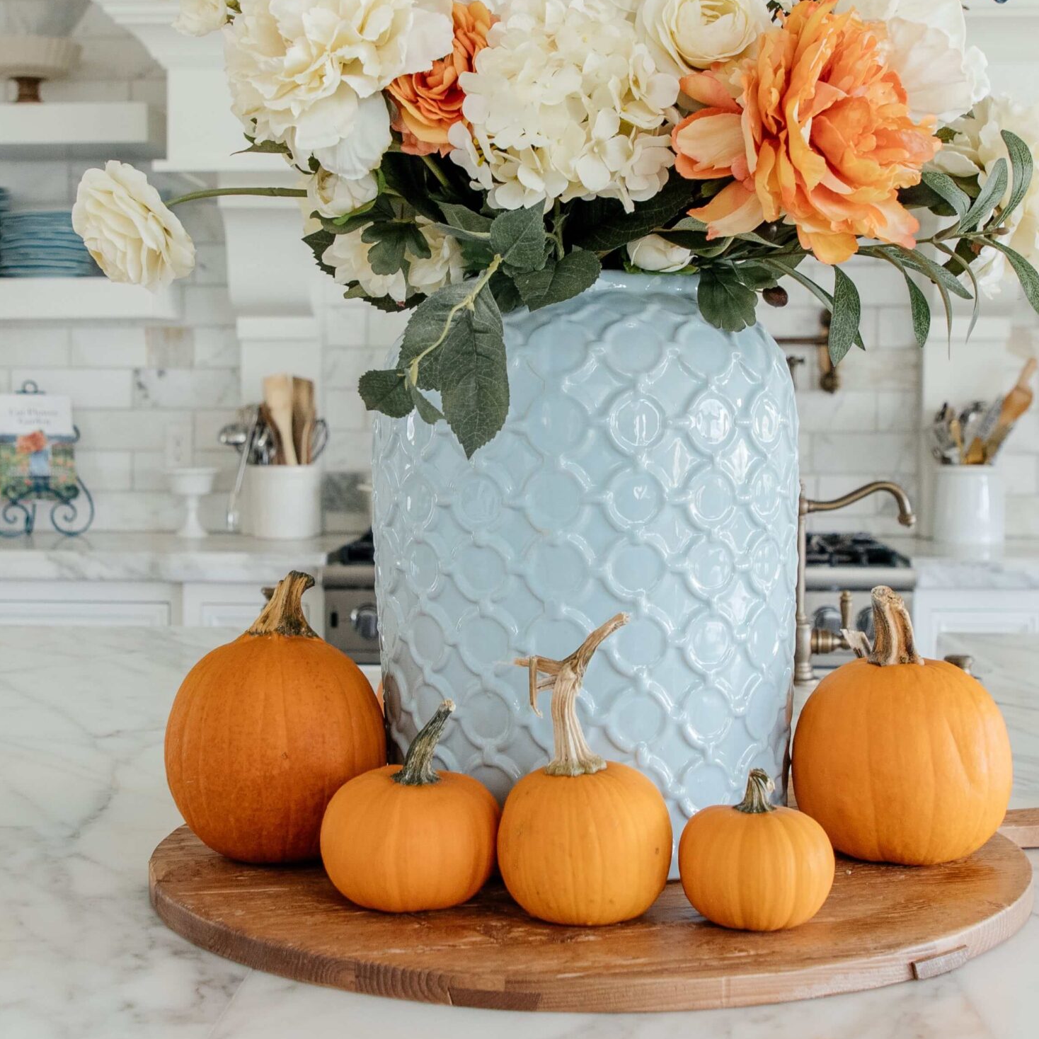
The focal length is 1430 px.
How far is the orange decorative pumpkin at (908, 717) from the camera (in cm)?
79.2
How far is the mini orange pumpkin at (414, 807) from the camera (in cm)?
72.4
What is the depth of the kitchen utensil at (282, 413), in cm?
322.3
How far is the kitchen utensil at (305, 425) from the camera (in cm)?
326.6
